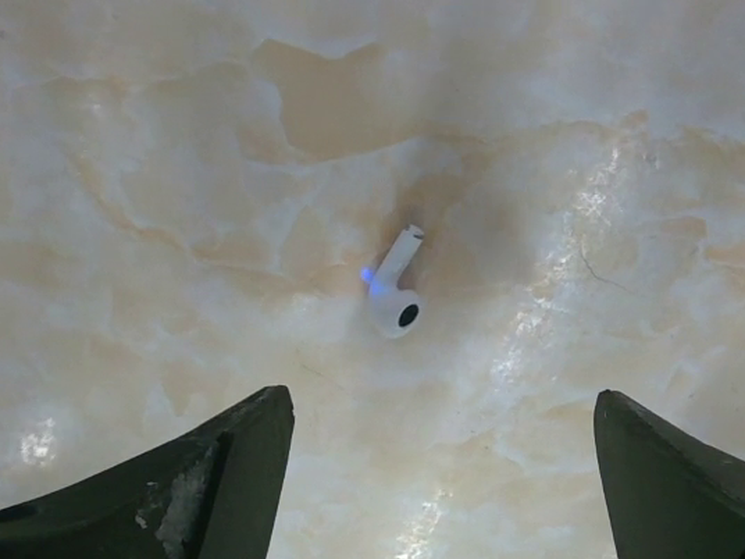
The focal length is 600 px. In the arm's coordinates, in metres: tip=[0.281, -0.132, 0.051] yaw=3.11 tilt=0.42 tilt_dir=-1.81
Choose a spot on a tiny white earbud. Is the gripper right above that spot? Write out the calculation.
Tiny white earbud: at (392, 303)
Where the gripper would land: (426, 333)
Offset right in the image ≈ -0.010 m
Offset up in the image ≈ 0.011 m
Image right, in the arm's axes = (cos(yaw), sin(yaw)) = (cos(3.11), sin(3.11)) = (-1.000, 0.032)
Image up, in the arm's axes = (-sin(yaw), cos(yaw)) = (-0.032, -1.000)
Move = offset right · image right + offset up · image up = -0.010 · (-1.000, 0.032) + 0.011 · (-0.032, -1.000) = (0.010, -0.011) m
Target = tip + move = (0.281, -0.132) + (0.010, -0.011) = (0.291, -0.143) m
Distance to move = √(0.010² + (-0.011)²) = 0.015 m
Lined up (within 0.02 m)? 0.015 < 0.02, so yes
